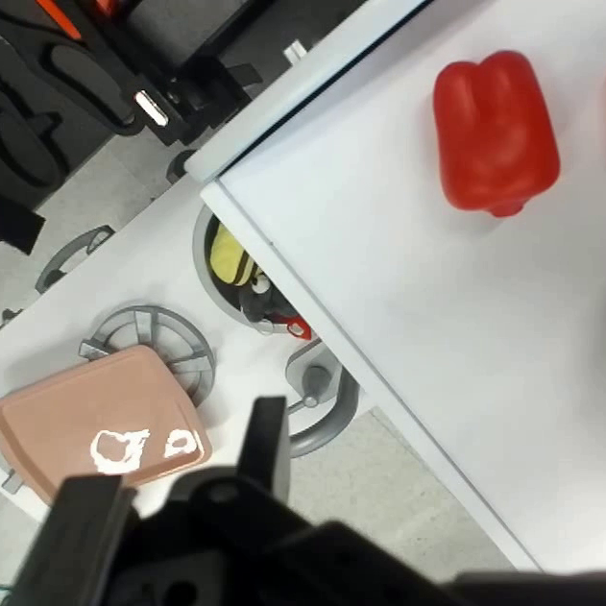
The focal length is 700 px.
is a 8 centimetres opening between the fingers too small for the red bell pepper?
No
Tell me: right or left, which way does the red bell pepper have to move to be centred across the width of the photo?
Left
